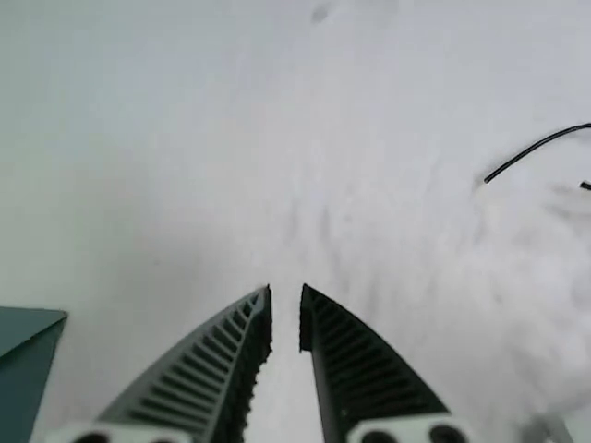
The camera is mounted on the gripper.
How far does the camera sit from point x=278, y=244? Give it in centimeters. The range from the camera to point x=278, y=244 is 26.3 cm.
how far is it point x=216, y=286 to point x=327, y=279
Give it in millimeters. Measured in 3D, the distance from point x=216, y=286 to point x=327, y=279 is 69 mm.
